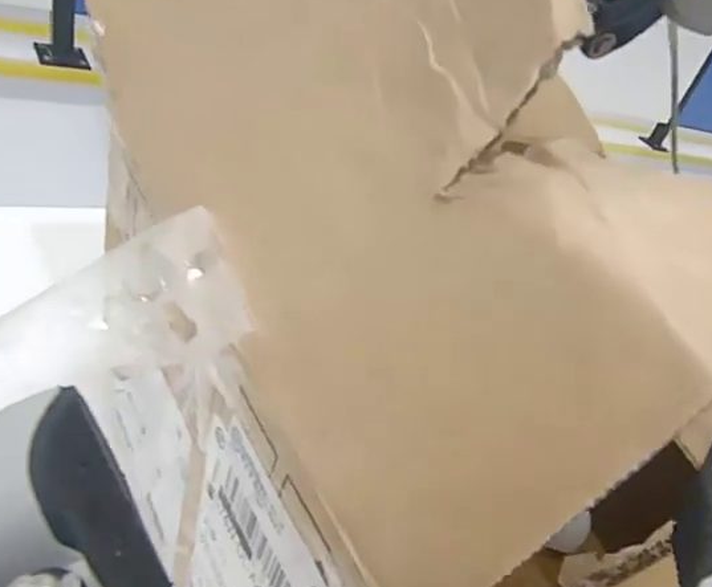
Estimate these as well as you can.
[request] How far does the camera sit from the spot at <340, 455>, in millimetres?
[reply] 149
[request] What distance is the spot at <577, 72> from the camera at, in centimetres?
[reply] 287.8
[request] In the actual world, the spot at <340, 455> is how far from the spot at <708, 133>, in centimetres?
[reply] 394.4
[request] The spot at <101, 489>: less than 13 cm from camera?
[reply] yes
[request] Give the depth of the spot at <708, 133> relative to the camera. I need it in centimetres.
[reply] 347.4
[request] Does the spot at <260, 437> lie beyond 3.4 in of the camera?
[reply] yes
